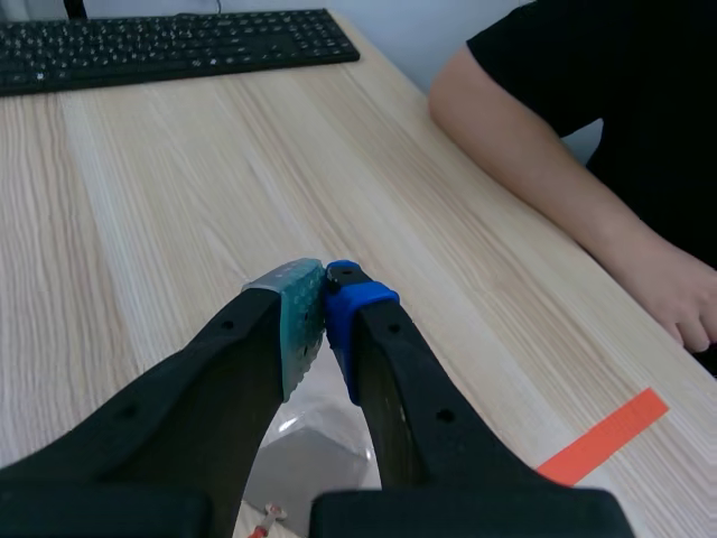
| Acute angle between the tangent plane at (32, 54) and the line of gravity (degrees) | 90 |
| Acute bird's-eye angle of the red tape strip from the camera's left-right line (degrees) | 29 |
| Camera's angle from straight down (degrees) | 39 |
